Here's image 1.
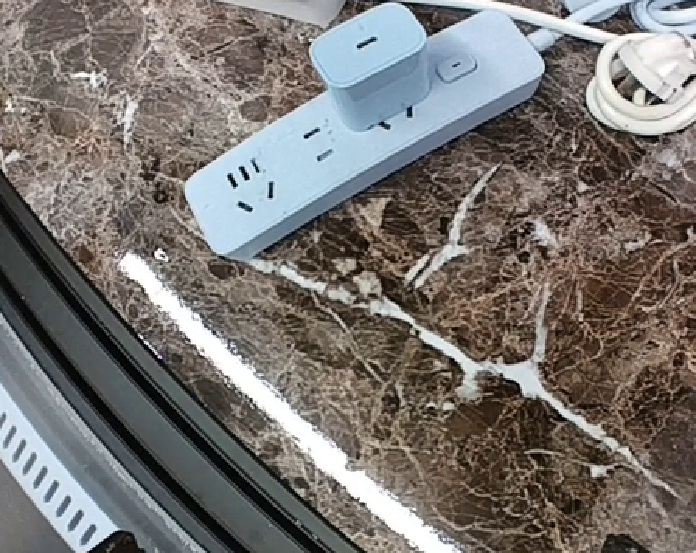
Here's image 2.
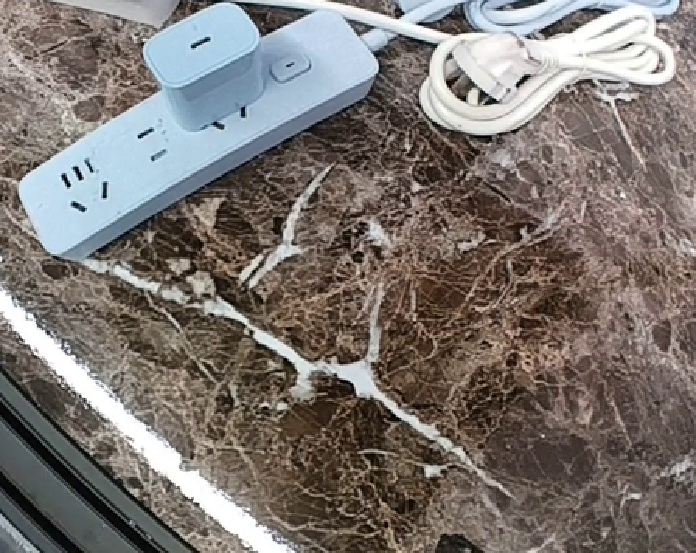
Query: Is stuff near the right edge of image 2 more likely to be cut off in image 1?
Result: Yes.
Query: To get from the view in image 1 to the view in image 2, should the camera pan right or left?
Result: Right.
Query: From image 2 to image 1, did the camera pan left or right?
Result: Left.
